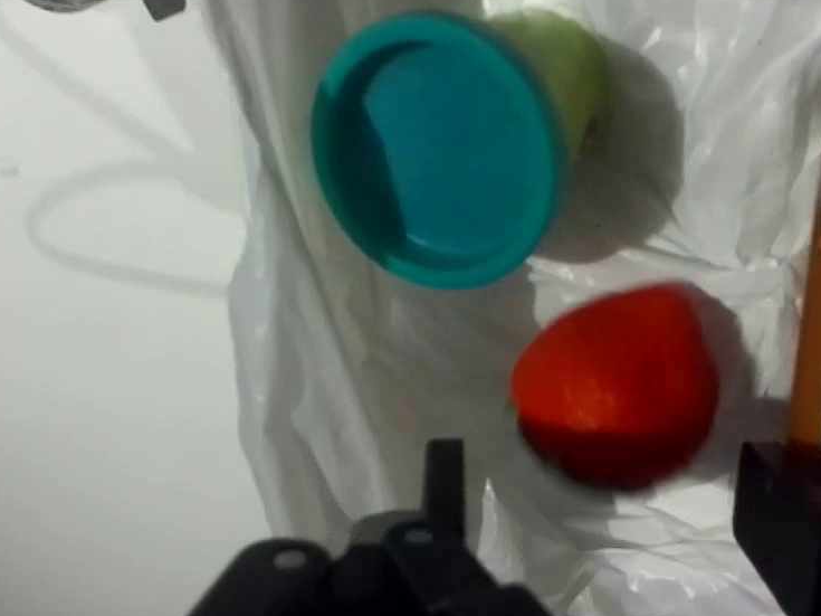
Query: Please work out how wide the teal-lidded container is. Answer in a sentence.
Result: I'd put it at 2.0 inches.
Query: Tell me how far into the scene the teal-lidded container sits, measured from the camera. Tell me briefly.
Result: 6.1 inches or so.
